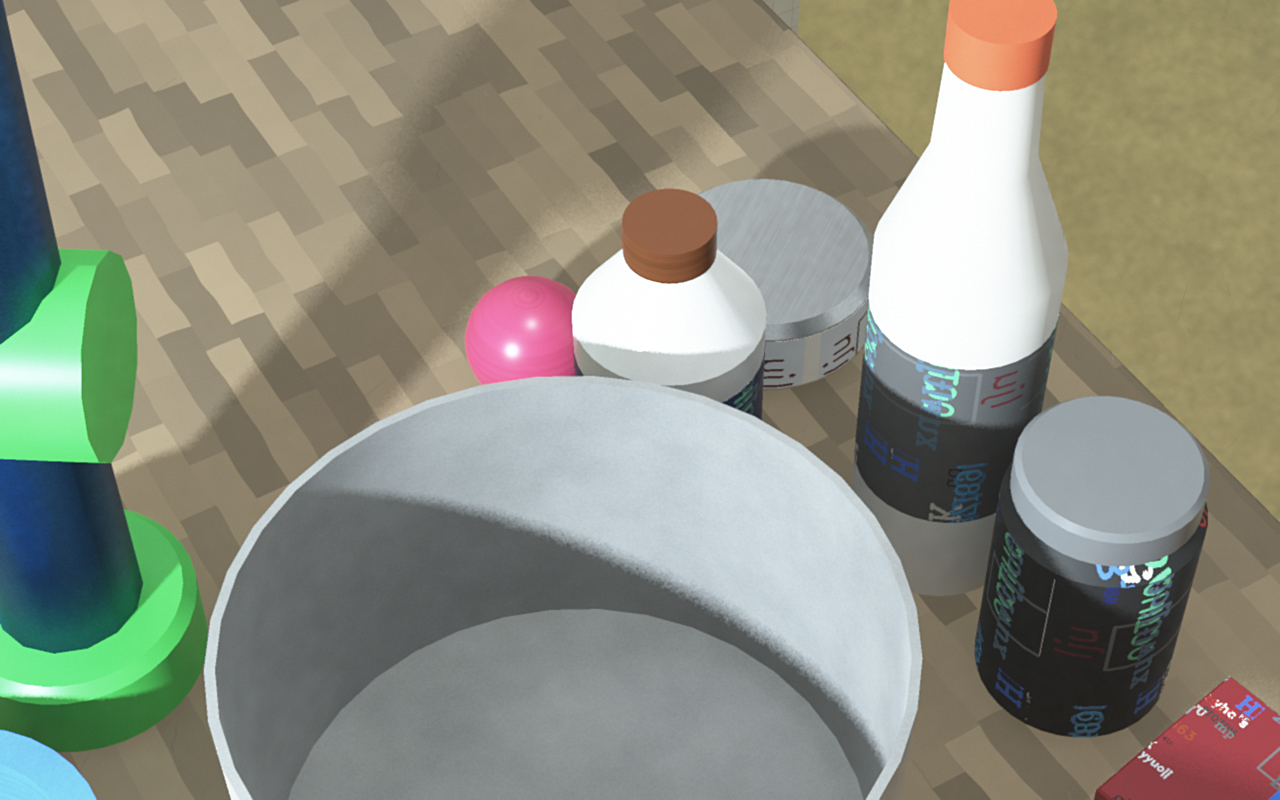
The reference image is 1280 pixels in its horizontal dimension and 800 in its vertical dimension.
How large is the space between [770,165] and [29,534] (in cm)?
36.9

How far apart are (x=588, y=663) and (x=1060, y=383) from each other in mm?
216

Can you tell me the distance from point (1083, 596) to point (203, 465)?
0.326 metres

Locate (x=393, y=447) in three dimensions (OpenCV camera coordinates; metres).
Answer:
(-0.075, 0.015, 0.726)

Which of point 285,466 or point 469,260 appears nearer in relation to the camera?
point 285,466

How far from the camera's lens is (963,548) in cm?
79.9

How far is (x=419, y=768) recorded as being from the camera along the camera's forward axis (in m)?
0.767

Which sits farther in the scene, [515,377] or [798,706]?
[515,377]

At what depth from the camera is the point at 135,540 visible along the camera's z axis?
0.792m

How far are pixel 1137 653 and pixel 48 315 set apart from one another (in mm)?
345

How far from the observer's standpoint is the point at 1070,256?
2060 millimetres

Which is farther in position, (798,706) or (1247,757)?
(798,706)

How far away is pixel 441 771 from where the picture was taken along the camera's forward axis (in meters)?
0.767

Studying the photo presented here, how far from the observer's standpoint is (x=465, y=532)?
2.526 feet

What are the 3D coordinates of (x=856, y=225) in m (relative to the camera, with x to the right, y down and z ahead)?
(0.081, -0.065, 0.890)

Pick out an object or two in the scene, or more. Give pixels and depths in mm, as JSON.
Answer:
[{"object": "ball", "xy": [522, 331], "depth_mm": 843}]

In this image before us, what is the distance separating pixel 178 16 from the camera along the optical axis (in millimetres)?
1031

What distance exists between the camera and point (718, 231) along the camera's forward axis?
2.915ft
